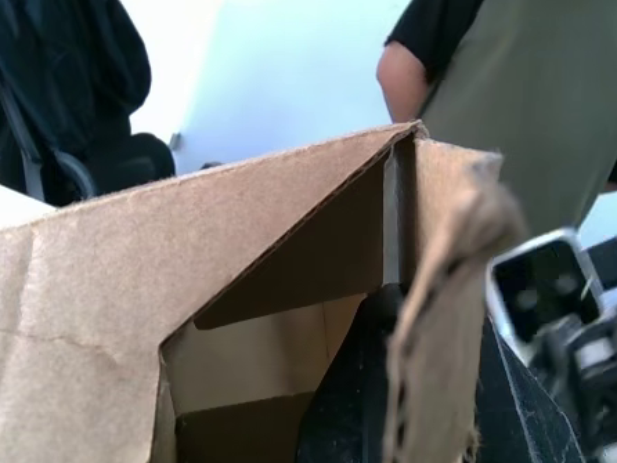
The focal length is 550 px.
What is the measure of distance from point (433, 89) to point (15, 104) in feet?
2.30

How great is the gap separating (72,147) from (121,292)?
107.3 cm

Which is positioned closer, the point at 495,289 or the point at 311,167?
the point at 311,167

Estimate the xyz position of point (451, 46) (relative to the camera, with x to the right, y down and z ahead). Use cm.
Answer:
(23.7, -30.7, 89.3)

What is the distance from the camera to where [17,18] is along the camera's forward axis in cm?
94.6

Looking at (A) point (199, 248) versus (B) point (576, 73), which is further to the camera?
(B) point (576, 73)

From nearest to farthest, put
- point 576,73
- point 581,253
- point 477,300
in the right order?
point 477,300 < point 581,253 < point 576,73

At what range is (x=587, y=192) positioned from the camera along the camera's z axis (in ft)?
2.97

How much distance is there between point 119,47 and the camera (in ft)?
3.94

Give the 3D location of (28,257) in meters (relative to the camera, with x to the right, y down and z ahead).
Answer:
(-0.034, 0.003, 0.070)

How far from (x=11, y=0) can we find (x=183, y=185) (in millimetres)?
1050

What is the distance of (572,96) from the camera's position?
0.85 m

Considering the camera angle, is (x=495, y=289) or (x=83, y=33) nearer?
(x=495, y=289)

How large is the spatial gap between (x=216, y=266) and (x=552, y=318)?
18.6cm

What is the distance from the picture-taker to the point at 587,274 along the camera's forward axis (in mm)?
208

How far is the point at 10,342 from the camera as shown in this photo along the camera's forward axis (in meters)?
0.06

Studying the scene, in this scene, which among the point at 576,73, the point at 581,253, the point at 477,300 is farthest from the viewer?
the point at 576,73

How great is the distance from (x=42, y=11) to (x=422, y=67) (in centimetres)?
64.3

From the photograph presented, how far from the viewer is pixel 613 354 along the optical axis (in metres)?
0.18

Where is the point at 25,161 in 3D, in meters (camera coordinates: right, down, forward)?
(-0.484, -0.121, 0.983)

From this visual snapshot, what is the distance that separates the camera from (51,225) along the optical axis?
0.07 m

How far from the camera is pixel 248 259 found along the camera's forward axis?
6.4 cm
